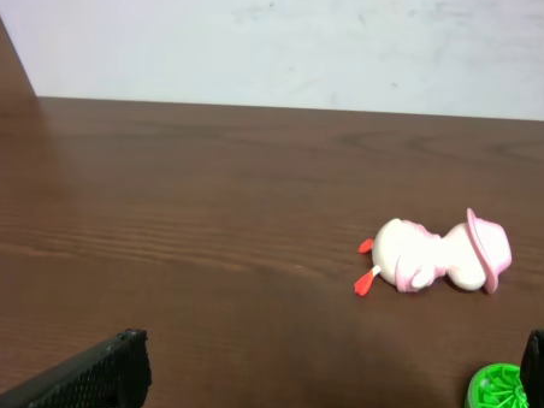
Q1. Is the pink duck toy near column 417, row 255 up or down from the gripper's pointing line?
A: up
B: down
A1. B: down

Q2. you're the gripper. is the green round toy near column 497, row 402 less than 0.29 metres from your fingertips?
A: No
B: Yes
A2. B: Yes

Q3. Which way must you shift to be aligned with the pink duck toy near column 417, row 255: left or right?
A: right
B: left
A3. A: right

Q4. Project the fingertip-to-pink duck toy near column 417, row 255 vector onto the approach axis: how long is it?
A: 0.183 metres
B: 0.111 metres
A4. A: 0.183 metres

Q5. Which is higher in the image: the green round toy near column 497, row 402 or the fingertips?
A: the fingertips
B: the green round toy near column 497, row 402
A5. A: the fingertips

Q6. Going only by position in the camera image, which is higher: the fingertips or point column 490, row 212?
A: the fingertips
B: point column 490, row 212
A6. B: point column 490, row 212

